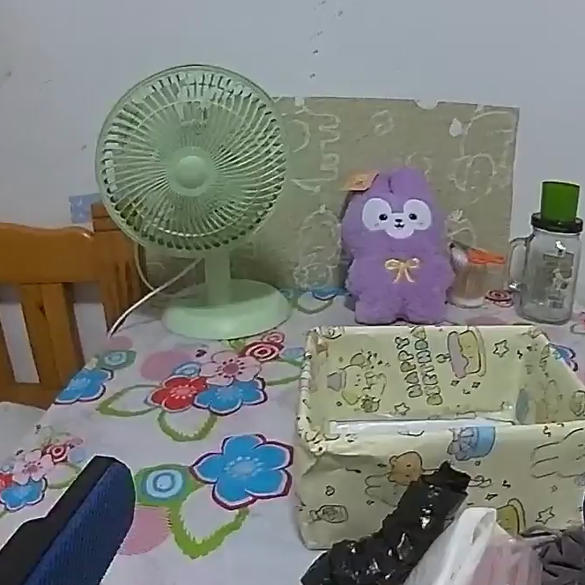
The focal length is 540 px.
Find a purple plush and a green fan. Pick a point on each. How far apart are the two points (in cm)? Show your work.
Purple plush: at (400, 247), depth ≈ 68.7 cm
Green fan: at (200, 194), depth ≈ 54.3 cm
Difference in the image plane ≈ 22.3 cm
Depth difference = 68.7 - 54.3 = 14.4 cm
Straight-line distance = √(difference in the image plane² + depth difference²) = √(22.3² + 14.4²) = 26.5 cm
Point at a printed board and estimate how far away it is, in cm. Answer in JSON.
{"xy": [440, 150], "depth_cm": 76.1}
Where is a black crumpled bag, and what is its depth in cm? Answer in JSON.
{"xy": [396, 542], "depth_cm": 27.6}
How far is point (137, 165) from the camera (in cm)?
53.0
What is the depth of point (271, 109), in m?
0.543
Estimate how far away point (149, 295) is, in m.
0.776
